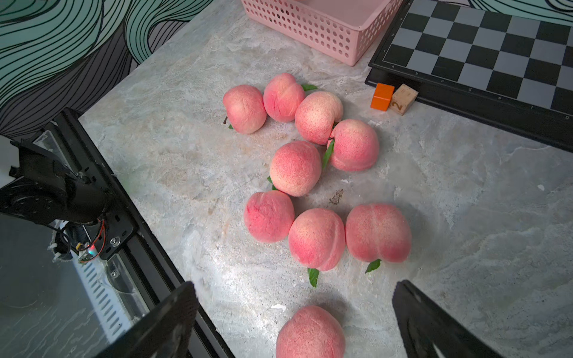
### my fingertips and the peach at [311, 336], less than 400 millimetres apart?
Yes.

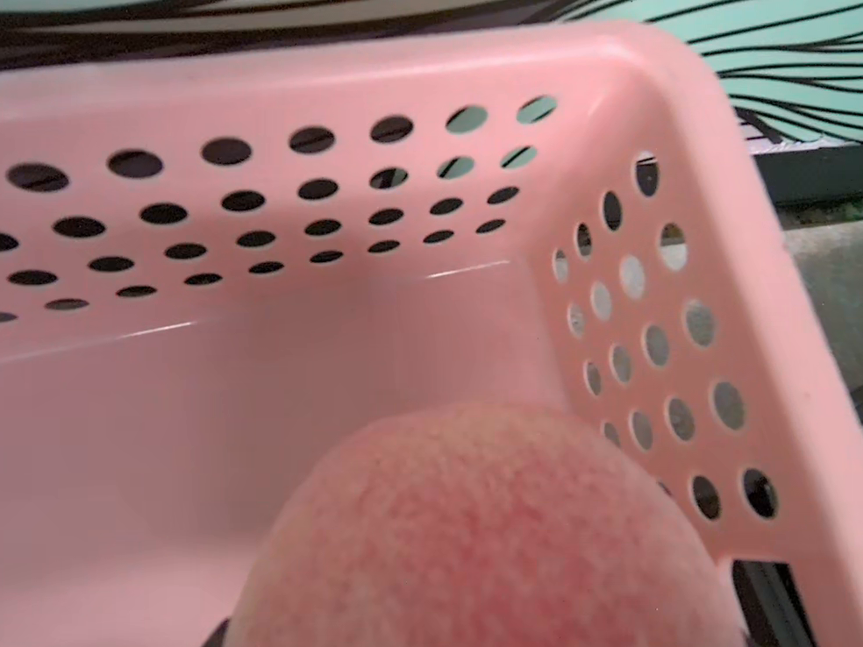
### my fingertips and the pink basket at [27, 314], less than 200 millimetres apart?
Yes.

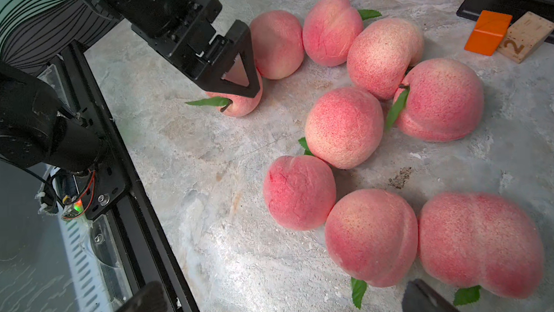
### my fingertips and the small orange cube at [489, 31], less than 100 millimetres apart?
No.

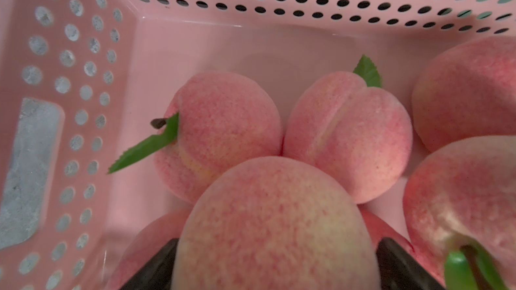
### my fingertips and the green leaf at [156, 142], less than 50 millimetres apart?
No.

